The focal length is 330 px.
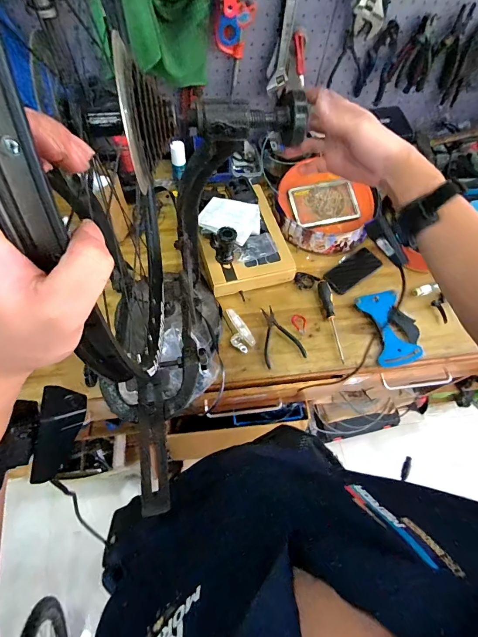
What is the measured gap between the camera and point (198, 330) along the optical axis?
30.22 inches

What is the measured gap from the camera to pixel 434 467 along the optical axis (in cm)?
140.2

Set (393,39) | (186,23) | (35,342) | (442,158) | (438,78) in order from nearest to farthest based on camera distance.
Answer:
1. (35,342)
2. (186,23)
3. (393,39)
4. (438,78)
5. (442,158)

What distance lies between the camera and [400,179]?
1.260ft

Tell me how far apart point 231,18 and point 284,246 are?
0.523 m

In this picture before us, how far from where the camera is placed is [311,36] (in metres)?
0.856

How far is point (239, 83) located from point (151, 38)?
10.72 inches

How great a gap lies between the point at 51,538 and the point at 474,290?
1.553 meters

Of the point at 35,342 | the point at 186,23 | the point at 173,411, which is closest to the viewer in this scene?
the point at 35,342

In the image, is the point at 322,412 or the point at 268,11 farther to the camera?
the point at 322,412

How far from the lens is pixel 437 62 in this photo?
0.936 m

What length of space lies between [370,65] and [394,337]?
747 millimetres

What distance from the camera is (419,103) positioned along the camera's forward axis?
1.032 metres

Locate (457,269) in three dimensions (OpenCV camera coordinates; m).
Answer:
(0.229, -0.052, 0.348)

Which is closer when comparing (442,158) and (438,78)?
(438,78)

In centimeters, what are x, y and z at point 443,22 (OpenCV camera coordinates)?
(52.2, -75.5, 84.5)

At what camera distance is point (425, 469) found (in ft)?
4.647

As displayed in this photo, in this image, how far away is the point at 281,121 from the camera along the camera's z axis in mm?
389

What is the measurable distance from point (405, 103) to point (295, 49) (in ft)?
1.345

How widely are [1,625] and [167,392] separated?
1325 mm

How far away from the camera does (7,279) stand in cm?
14.6

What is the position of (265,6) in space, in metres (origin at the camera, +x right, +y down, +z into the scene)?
(0.063, -0.743, 0.789)
